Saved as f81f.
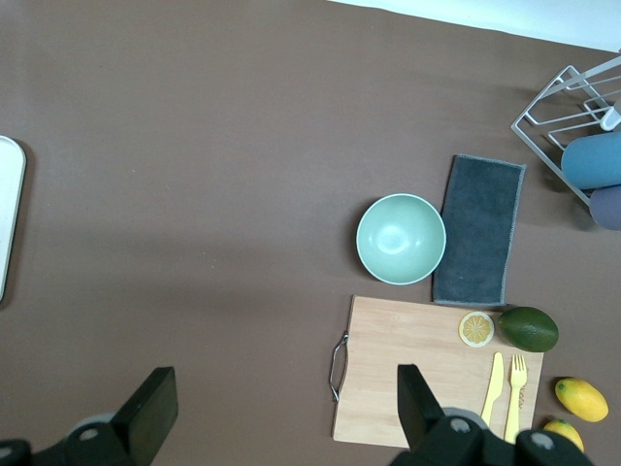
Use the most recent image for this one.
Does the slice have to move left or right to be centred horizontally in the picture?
left
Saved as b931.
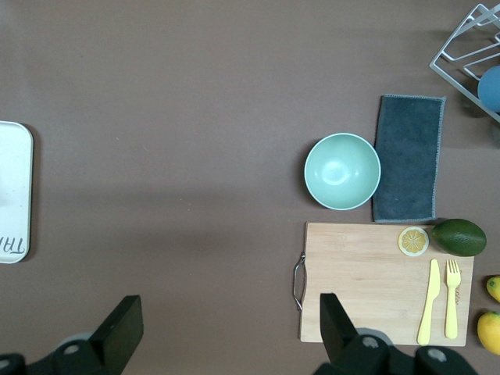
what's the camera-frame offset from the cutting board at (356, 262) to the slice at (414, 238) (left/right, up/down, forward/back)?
right by 10.9 cm, up by 4.5 cm, back by 0.4 cm
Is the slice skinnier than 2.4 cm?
no
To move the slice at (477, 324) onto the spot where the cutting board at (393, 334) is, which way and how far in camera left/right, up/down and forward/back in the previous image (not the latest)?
left by 13.7 cm, down by 1.3 cm, back by 0.6 cm
